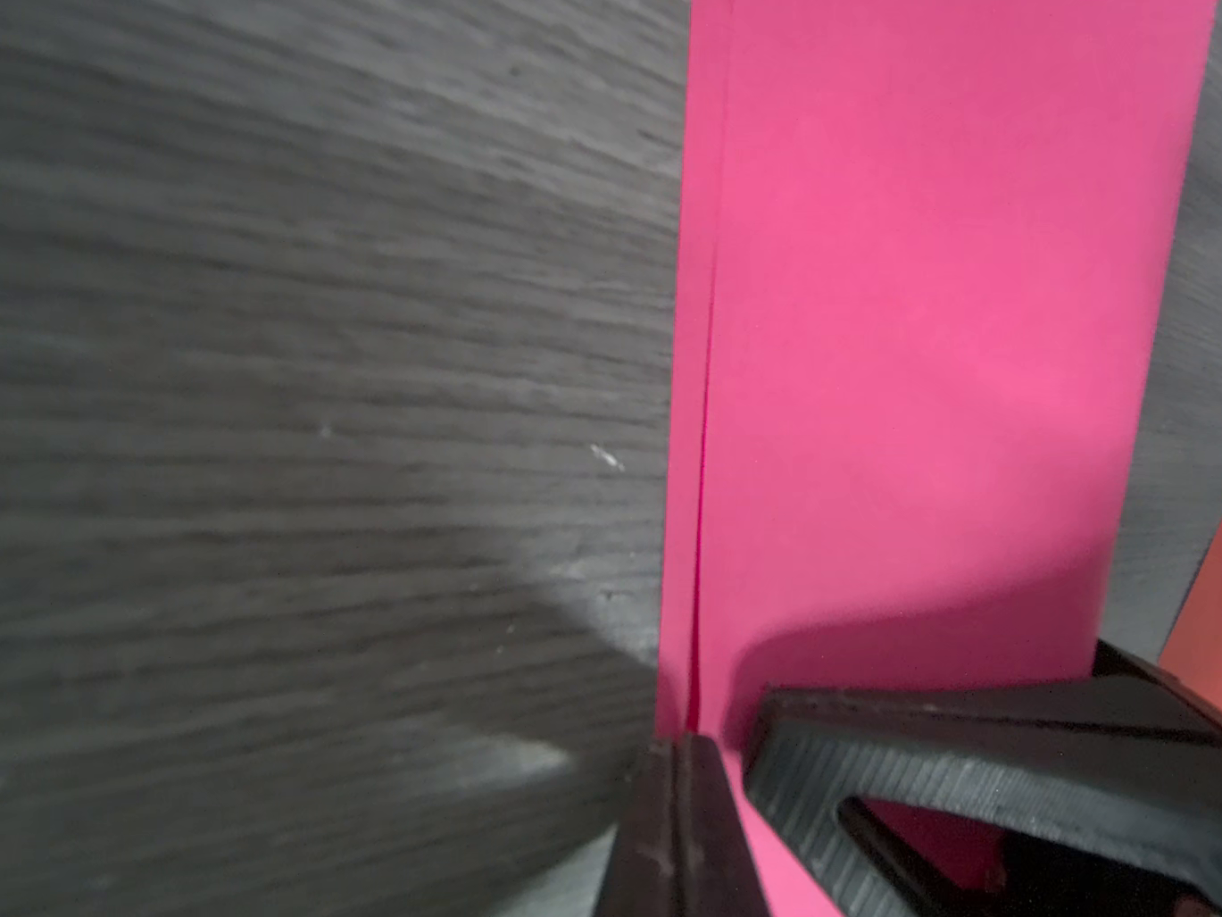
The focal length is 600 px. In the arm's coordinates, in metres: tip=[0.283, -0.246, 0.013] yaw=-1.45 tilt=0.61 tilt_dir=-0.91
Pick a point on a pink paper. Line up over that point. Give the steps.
Pink paper: pixel (944, 82)
Going straight down, the gripper lands at: (659, 772)
Offset right in the picture ≈ 0.041 m
Offset up in the picture ≈ 0.100 m
Picture right, in the arm's axes = (cos(yaw), sin(yaw)) = (cos(-1.45), sin(-1.45)) = (0.121, -0.993)
Picture up, in the arm's axes = (-sin(yaw), cos(yaw)) = (0.993, 0.121)
Move = offset right × picture right + offset up × picture up = 0.041 × (0.121, -0.993) + 0.100 × (0.993, 0.121) = (0.104, -0.029) m
Goal = tip + move = (0.283, -0.246) + (0.104, -0.029) = (0.387, -0.275) m
Length of the move = √(0.104² + (-0.029)²) = 0.108 m
Lined up to begin with (within 0.02 m)? 0.108 ≥ 0.02, so no
